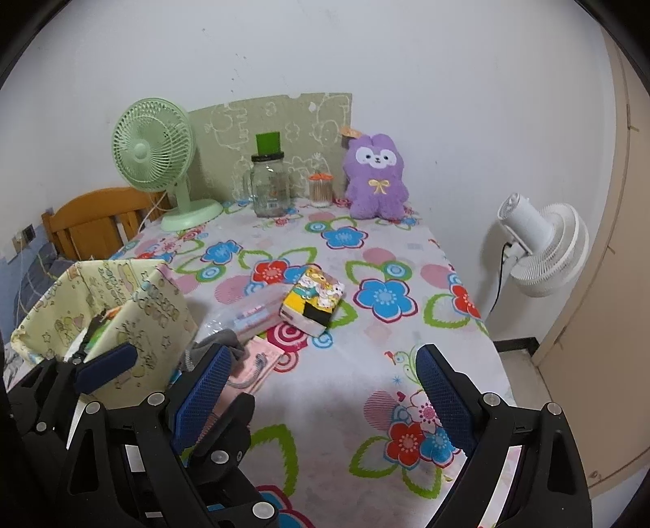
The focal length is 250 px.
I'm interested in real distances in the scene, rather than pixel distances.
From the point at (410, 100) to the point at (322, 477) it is 70.5 cm.
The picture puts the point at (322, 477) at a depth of 14.2 cm.
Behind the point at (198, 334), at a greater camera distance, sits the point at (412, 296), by 4.9 cm.
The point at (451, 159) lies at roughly 54.9 cm from the camera.
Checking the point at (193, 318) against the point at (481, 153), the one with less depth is the point at (193, 318).
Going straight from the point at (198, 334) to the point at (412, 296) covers 26.7 cm.
